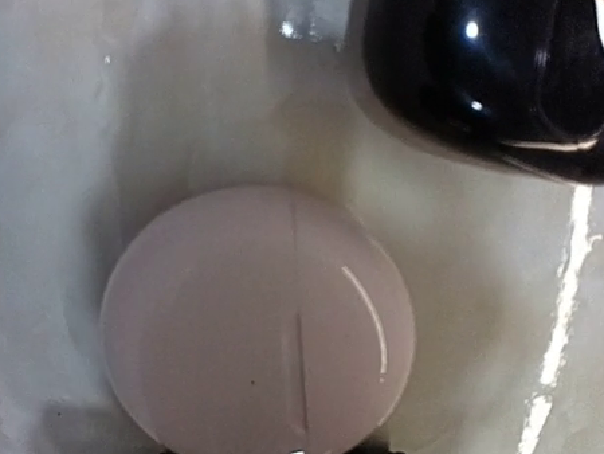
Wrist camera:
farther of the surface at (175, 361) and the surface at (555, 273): surface at (555, 273)
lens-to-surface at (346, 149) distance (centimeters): 7.5
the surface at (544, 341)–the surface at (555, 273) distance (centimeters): 1.6
